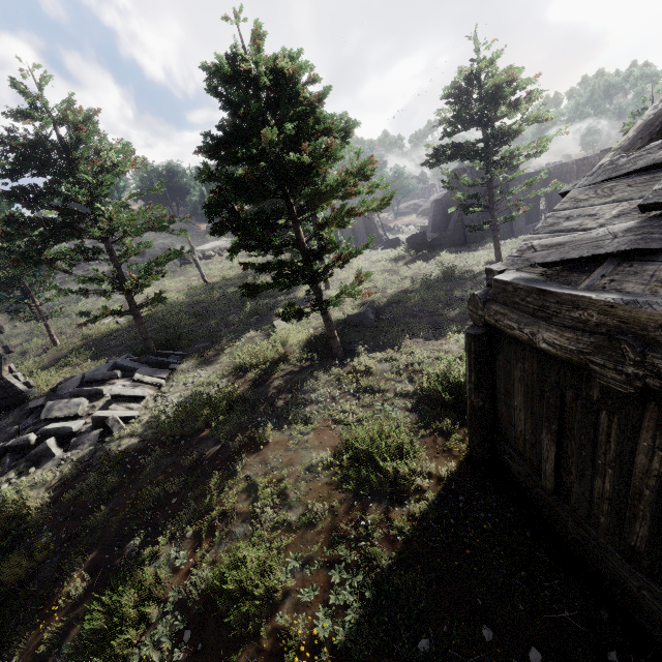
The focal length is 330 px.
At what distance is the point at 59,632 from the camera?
5.09 m

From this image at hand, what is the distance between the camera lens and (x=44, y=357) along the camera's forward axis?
18922 mm

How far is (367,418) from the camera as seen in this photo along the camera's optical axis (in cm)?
755

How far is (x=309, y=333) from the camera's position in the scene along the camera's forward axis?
13523mm

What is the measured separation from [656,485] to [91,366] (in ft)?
64.3

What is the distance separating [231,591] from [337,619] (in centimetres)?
171

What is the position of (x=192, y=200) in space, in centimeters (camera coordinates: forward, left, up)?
(6894, 2876, 2725)

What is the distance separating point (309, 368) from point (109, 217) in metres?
8.84

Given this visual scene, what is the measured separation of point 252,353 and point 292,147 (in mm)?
6953

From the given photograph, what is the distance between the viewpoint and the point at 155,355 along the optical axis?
1513 centimetres

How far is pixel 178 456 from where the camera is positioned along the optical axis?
8484 mm

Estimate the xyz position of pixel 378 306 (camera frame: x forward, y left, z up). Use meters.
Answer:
(16.33, -2.32, 1.20)

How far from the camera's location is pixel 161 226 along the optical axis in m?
14.6

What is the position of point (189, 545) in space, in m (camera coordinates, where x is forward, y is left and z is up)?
(6.08, 2.59, -3.94)

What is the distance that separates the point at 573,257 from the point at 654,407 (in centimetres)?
176

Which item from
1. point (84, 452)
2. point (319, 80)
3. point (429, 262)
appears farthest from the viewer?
point (429, 262)

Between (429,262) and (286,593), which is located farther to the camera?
(429,262)

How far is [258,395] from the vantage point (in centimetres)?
1012

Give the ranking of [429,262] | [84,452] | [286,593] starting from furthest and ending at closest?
1. [429,262]
2. [84,452]
3. [286,593]

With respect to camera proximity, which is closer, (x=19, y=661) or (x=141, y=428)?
(x=19, y=661)

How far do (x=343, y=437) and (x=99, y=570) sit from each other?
508cm

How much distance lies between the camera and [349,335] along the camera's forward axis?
42.5 feet

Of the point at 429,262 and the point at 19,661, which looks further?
the point at 429,262
